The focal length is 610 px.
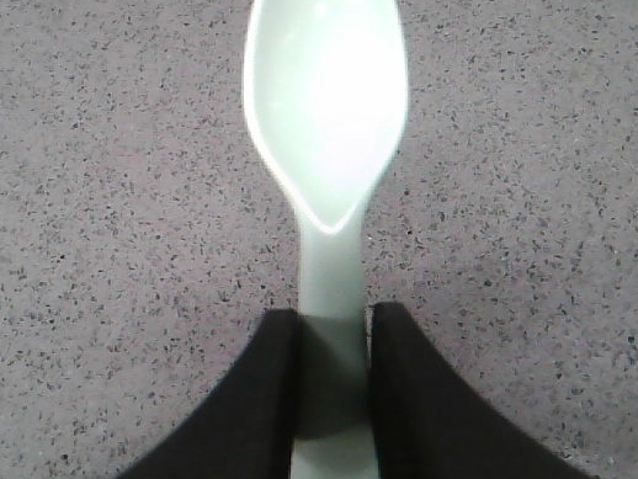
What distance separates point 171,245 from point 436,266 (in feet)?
0.407

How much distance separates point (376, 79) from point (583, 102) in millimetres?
209

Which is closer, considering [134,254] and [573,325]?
[573,325]

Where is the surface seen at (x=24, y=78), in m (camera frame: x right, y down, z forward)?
(-0.160, -0.088, 0.333)

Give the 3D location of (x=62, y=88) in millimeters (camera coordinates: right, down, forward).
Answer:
(-138, -81, 328)

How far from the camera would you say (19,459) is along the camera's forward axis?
0.271 meters

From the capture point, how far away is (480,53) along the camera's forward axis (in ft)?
1.001

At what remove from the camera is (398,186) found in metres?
0.288

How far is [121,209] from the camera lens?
301 mm

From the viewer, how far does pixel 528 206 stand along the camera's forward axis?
0.278 meters

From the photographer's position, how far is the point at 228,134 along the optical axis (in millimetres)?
307

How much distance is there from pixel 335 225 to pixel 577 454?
0.185m

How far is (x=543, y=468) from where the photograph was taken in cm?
6.9

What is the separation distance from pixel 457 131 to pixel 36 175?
0.212 meters

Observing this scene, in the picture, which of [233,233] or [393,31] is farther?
[233,233]

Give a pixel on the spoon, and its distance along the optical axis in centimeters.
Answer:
[324,134], 12.2 centimeters

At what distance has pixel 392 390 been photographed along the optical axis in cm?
9.4
